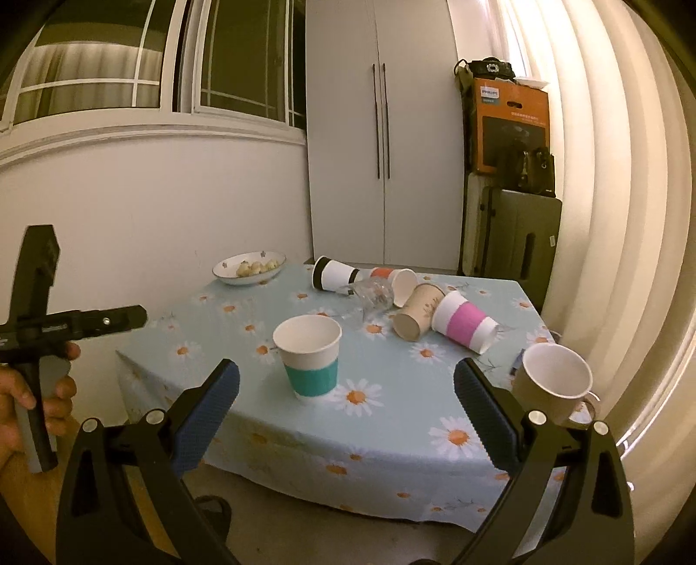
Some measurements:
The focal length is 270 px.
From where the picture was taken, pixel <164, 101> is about 595 mm away.
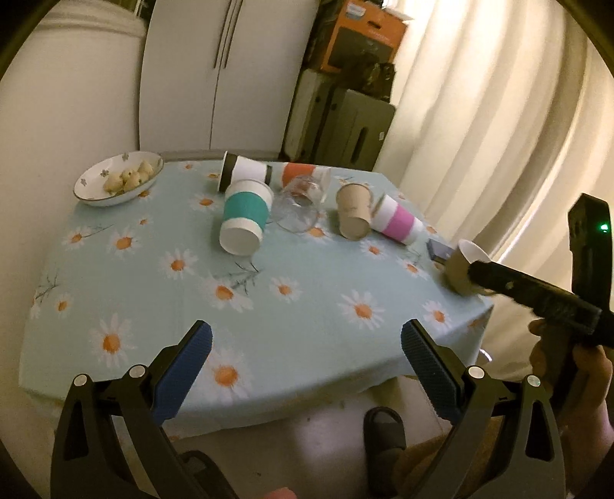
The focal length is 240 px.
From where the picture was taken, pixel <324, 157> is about 1218 mm away.
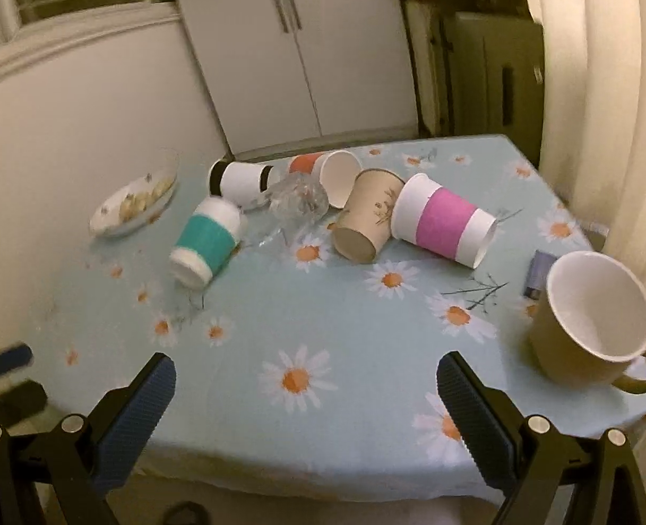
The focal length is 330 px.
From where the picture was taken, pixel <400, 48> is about 1238 mm away.
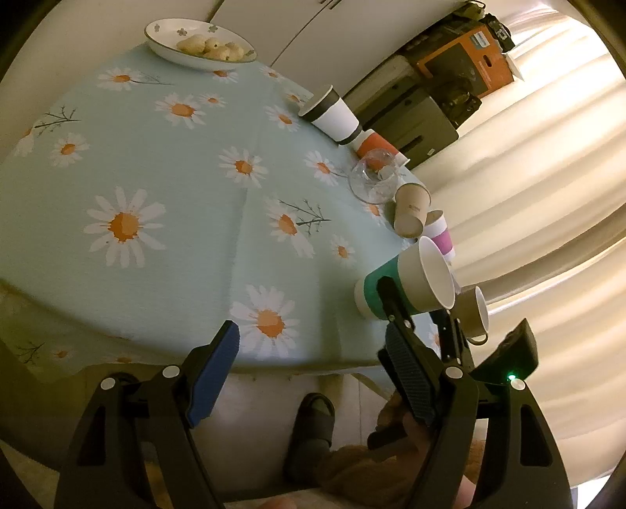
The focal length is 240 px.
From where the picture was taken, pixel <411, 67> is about 924 mm away.
